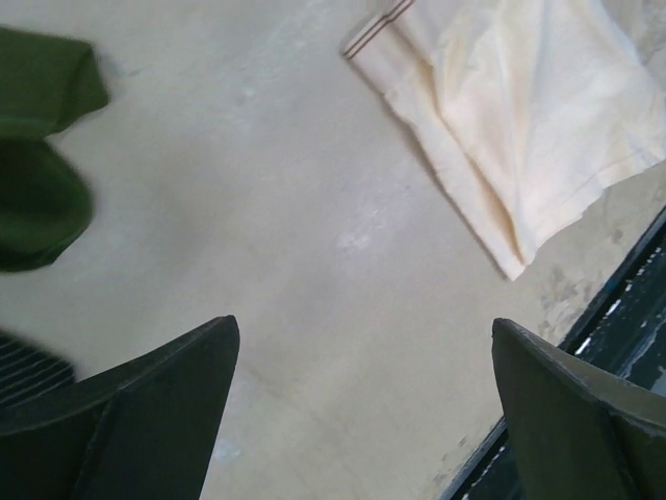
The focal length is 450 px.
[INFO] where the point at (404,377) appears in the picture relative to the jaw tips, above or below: below
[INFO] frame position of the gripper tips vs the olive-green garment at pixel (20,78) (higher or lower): lower
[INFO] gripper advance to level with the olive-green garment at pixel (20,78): 9.1 cm
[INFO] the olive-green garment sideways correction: 14.0 cm left
